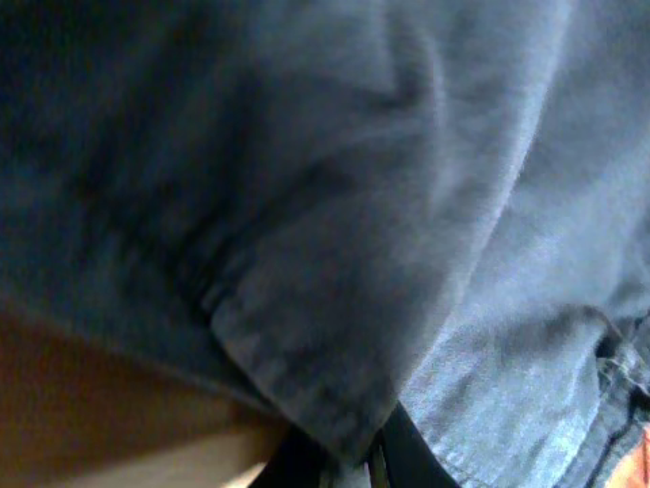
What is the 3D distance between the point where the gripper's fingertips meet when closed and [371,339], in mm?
14

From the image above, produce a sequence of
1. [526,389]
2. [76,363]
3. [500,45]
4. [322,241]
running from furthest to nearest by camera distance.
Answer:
[526,389]
[500,45]
[322,241]
[76,363]

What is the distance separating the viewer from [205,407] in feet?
0.266

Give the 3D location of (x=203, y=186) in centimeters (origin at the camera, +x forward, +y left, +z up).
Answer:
(7.8, 2.1, 1.0)

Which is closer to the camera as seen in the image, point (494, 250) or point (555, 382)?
point (494, 250)

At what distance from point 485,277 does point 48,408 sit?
0.108 m

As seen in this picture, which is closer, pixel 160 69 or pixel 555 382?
pixel 160 69

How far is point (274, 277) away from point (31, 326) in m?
0.039

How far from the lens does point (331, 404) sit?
0.086 meters

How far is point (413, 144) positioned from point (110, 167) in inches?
2.47

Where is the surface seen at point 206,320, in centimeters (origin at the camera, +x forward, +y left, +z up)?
(8.0, 2.1, -1.4)

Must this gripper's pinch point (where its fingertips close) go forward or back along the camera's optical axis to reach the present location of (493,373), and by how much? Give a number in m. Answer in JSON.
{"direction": "forward", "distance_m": 0.041}

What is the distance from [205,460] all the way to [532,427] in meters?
0.126

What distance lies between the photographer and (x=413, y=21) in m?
0.095

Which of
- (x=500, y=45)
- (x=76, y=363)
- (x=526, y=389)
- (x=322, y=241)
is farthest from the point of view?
(x=526, y=389)

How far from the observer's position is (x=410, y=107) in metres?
0.099

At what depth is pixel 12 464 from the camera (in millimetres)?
67

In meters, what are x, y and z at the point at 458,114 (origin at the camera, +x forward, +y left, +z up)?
(0.108, -0.033, 0.032)

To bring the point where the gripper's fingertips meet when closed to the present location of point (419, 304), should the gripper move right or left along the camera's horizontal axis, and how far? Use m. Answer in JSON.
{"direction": "right", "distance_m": 0.019}

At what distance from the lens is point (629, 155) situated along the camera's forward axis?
172mm

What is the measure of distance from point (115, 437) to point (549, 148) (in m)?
0.142

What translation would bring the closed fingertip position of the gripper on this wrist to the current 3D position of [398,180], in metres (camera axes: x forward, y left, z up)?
(0.004, -0.012, 0.048)

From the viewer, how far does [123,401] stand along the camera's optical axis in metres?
0.074

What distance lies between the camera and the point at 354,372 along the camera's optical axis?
0.306ft

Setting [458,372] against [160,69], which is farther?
[458,372]

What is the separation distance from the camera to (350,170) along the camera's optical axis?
92mm

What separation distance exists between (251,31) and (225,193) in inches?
1.10
